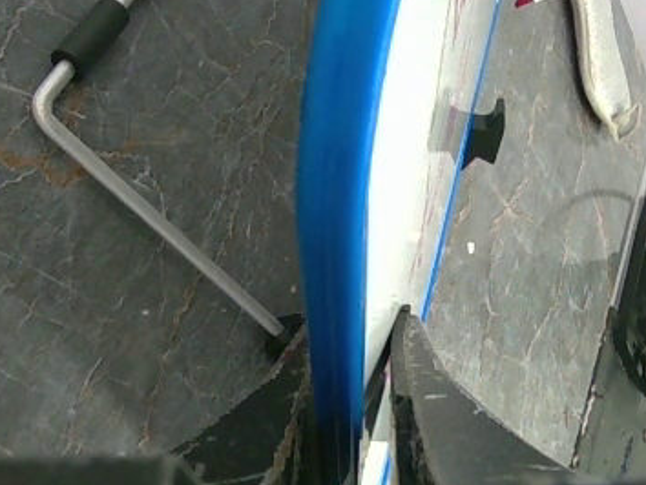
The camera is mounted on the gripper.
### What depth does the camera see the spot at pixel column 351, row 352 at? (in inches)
Around 3.2 in.

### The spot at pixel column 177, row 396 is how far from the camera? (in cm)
It's 21.0 cm away.

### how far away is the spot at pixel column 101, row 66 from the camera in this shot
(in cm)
Looks like 21.1 cm.

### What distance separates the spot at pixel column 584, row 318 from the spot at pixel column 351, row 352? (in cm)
Best guess: 42.1 cm.

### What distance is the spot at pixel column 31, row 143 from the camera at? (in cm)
Estimated at 19.1 cm.

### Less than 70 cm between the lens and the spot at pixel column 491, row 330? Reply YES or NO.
YES

